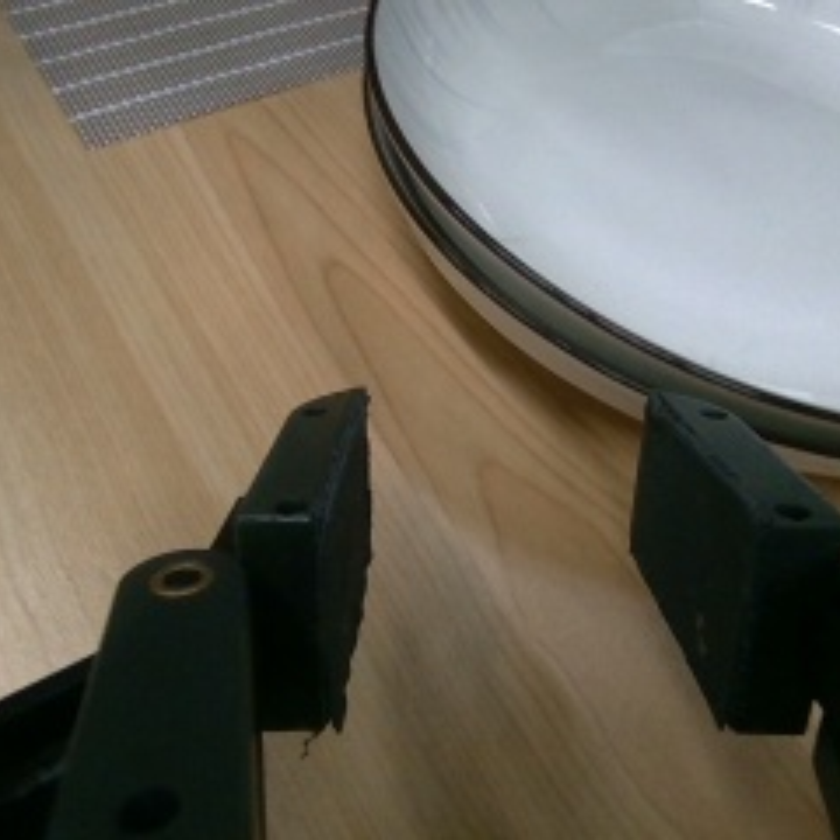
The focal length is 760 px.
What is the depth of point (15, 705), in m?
0.063
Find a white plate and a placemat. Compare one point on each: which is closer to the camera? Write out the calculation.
White plate: pixel (834, 190), depth ≈ 18.2 cm
Placemat: pixel (155, 61), depth ≈ 20.2 cm
Comparison: 18.2 < 20.2
Answer: white plate
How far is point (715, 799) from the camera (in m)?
0.117
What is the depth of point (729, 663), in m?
0.074
